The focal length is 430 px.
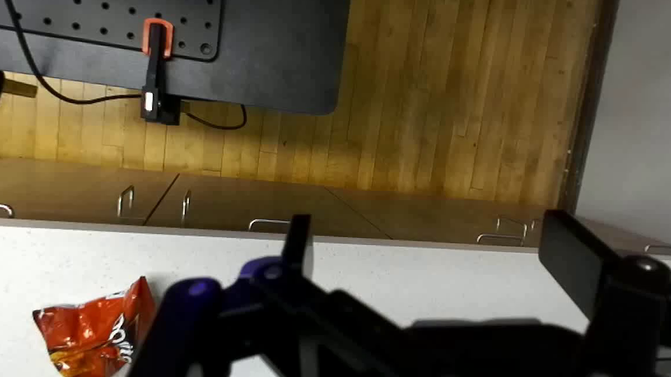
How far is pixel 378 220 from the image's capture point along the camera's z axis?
92.9cm

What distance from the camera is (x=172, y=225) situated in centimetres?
71.6

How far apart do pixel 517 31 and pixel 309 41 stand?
1.41 m

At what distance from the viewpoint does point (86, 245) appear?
0.53 meters

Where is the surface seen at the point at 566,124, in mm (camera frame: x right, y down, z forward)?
(958, -265, 1748)

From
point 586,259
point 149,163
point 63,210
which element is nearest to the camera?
point 586,259

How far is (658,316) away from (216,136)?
1.39 m

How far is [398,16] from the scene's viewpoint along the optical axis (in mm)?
1496

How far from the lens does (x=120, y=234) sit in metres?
0.53

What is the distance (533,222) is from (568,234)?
117.4 centimetres

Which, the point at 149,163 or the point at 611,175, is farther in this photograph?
the point at 611,175

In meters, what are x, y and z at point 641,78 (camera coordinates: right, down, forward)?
(1.089, -0.393, 1.493)

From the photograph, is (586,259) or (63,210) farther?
(63,210)

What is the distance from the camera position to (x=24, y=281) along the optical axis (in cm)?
51.7

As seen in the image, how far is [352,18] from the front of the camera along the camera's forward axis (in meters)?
1.46

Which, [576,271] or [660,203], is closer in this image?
[576,271]

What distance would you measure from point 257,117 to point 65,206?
764mm

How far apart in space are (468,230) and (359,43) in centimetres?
82.5

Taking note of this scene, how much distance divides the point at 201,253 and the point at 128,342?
0.450ft

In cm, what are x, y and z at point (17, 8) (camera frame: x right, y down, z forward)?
(-30.8, -17.5, 42.3)

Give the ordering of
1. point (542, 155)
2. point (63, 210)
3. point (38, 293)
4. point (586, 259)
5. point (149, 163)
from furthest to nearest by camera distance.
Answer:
point (542, 155) → point (149, 163) → point (63, 210) → point (38, 293) → point (586, 259)

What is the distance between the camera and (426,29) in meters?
1.53

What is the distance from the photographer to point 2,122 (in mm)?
1226
